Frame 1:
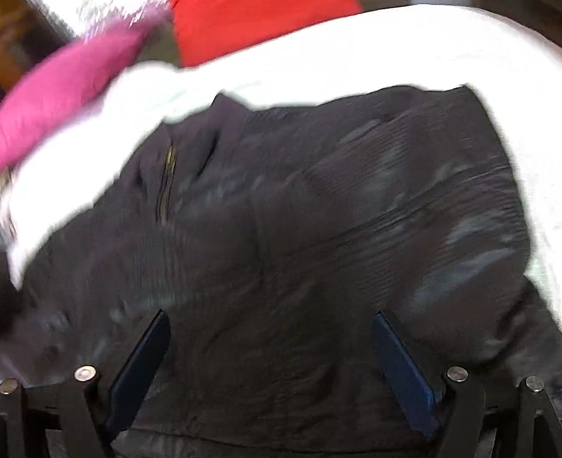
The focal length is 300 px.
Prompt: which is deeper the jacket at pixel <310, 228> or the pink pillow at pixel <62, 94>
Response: the pink pillow

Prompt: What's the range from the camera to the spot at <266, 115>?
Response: 0.254 m

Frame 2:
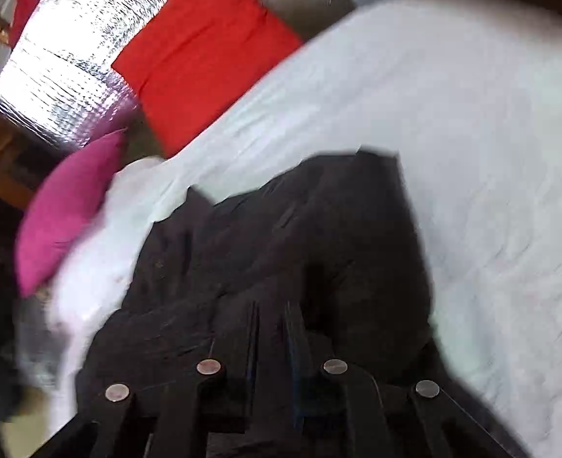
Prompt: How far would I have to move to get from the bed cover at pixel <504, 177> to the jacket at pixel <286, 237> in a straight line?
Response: 0.158 m

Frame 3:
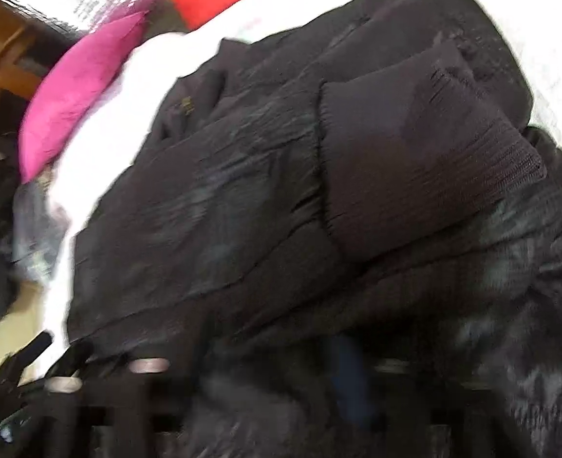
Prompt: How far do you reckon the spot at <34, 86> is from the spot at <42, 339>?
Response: 0.835 m

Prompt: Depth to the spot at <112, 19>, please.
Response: 0.635 m

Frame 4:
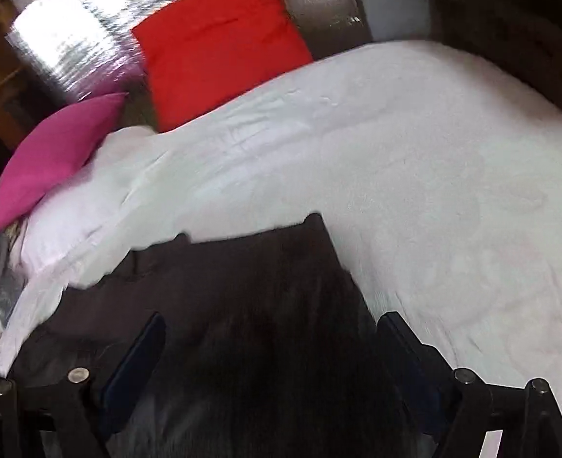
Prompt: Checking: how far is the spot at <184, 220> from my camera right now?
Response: 0.356 m

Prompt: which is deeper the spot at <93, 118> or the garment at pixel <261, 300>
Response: the spot at <93, 118>

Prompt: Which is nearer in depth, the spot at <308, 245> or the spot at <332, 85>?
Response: the spot at <308, 245>

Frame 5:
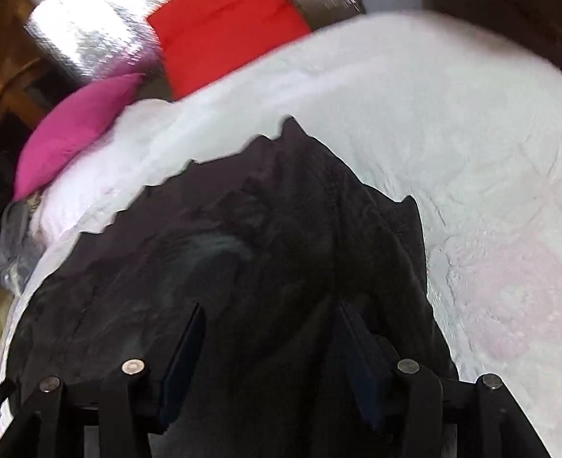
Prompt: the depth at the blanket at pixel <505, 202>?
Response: 0.180 m

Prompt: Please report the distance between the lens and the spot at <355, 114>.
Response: 0.310 m

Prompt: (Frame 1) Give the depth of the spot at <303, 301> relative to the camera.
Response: 0.144 m

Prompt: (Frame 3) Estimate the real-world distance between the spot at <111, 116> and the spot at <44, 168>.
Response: 0.287 m

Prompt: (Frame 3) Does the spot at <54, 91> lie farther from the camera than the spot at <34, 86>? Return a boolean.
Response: false

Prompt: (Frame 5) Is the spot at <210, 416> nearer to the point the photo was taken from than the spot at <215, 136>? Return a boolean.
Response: true

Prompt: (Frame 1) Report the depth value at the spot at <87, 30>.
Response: 0.611 m

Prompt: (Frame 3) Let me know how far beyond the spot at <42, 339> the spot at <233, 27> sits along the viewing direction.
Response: 0.142 m

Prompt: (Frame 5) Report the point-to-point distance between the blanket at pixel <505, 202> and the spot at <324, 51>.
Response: 0.421 m

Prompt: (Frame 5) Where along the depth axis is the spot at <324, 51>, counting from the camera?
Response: 0.464 m

